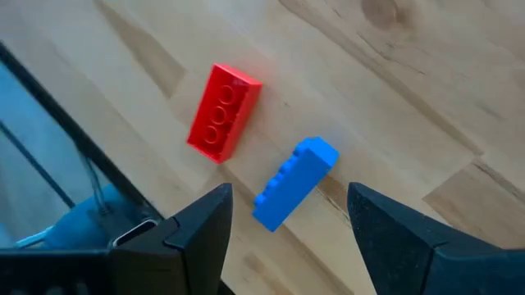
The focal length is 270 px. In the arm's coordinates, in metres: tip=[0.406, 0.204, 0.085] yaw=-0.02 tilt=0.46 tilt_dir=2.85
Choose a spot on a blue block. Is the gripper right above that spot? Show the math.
Blue block: at (293, 182)
Where the gripper would land: (323, 161)
Offset right in the image: about -0.018 m
Offset up in the image: about -0.014 m
Image right, in the arm's axes = (cos(yaw), sin(yaw)) = (cos(-0.02), sin(-0.02)) = (1.000, -0.020)
Image up, in the arm's axes = (-sin(yaw), cos(yaw)) = (0.020, 1.000)
Move = offset right * image right + offset up * image up = -0.018 * (1.000, -0.020) + (-0.014) * (0.020, 1.000) = (-0.018, -0.014) m
New position = tip + move = (0.406, 0.204) + (-0.018, -0.014) = (0.388, 0.190) m
Distance to move = sqrt((-0.018)^2 + (-0.014)^2) = 0.023 m
Lined up (within 0.02 m)? 0.023 >= 0.02, so no
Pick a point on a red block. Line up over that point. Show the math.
Red block: at (221, 112)
Where the gripper would land: (323, 161)
Offset right in the image: about -0.075 m
Offset up in the image: about 0.025 m
Image right, in the arm's axes = (cos(yaw), sin(yaw)) = (cos(-0.02), sin(-0.02)) = (1.000, -0.020)
Image up, in the arm's axes = (-sin(yaw), cos(yaw)) = (0.020, 1.000)
Move = offset right * image right + offset up * image up = -0.075 * (1.000, -0.020) + 0.025 * (0.020, 1.000) = (-0.074, 0.027) m
New position = tip + move = (0.406, 0.204) + (-0.074, 0.027) = (0.332, 0.231) m
Distance to move = sqrt((-0.074)^2 + 0.027^2) = 0.079 m
Already lined up (within 0.02 m)? 0.079 >= 0.02, so no
